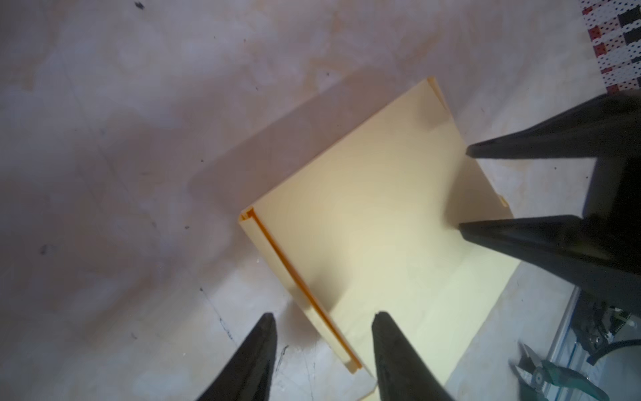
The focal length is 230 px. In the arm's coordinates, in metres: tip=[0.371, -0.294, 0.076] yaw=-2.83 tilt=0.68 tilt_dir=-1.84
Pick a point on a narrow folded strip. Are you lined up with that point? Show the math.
Narrow folded strip: at (281, 268)
Where the gripper would land if it went straight down: (309, 310)
Gap right in the picture ≈ -0.014 m
Gap up in the picture ≈ 0.019 m
Picture right, in the arm's axes = (cos(yaw), sin(yaw)) = (cos(-2.83), sin(-2.83)) = (-0.952, -0.307)
Picture up, in the arm's axes = (-sin(yaw), cos(yaw)) = (0.307, -0.952)
Move = gap right × picture right + gap up × picture up = -0.014 × (-0.952, -0.307) + 0.019 × (0.307, -0.952) = (0.019, -0.014) m
Goal = tip + move = (0.371, -0.294) + (0.019, -0.014) = (0.390, -0.308) m
Length of the move = √(0.019² + (-0.014)²) = 0.024 m
Lined up (within 0.02 m)? 0.024 ≥ 0.02, so no
